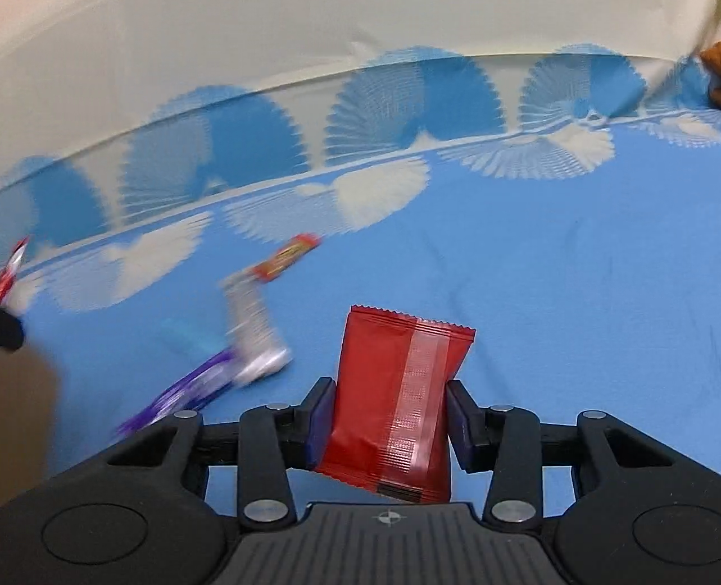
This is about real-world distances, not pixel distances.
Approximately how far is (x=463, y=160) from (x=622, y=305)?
1.026 ft

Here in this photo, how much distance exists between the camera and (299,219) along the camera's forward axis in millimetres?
486

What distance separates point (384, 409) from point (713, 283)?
0.332 m

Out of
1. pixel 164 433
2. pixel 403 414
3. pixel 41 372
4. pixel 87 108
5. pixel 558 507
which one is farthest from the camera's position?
pixel 87 108

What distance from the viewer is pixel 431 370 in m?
0.141

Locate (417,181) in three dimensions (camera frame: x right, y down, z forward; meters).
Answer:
(0.069, -0.138, 0.505)

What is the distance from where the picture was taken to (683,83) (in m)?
0.563

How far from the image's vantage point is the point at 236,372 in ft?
1.008

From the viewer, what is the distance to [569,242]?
35.8 cm

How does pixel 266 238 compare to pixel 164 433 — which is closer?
pixel 164 433

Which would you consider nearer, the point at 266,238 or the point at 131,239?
the point at 266,238

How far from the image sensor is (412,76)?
52.1 centimetres

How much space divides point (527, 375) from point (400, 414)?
0.524 feet

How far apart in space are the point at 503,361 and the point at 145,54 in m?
0.556

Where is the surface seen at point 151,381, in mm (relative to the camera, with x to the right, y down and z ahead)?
(-183, 77, 329)

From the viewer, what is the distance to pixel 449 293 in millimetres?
339

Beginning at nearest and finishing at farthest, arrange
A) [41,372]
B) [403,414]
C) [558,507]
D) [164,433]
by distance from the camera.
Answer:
[164,433] → [403,414] → [558,507] → [41,372]

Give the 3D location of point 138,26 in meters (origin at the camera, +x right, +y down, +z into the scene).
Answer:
(-0.305, -0.352, 0.421)

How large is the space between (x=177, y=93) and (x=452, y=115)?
382 millimetres

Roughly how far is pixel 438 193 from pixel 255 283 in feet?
0.751

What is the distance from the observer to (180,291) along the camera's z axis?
0.425 metres

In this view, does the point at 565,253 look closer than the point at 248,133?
Yes

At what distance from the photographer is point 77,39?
404mm
